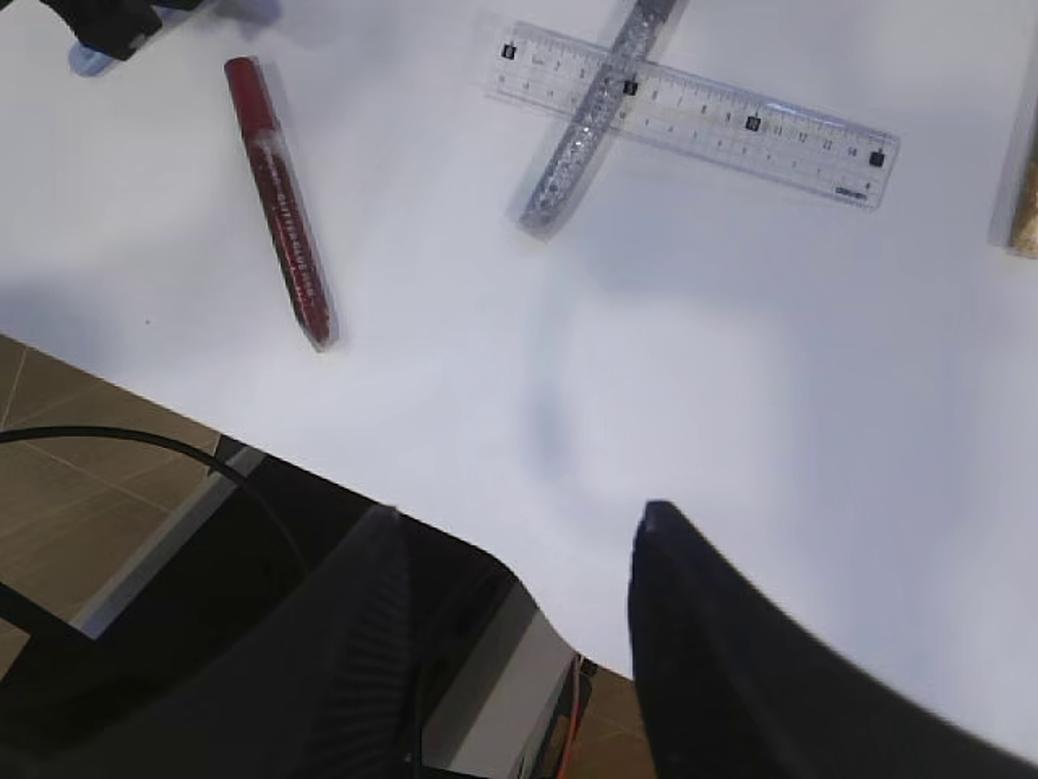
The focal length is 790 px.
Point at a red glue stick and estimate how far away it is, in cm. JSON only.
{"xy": [278, 205], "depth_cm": 34.5}
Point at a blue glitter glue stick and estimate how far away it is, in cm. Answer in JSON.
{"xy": [592, 124], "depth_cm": 32.6}
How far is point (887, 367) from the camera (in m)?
0.32
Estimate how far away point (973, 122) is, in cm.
30.9
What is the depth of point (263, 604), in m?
0.58
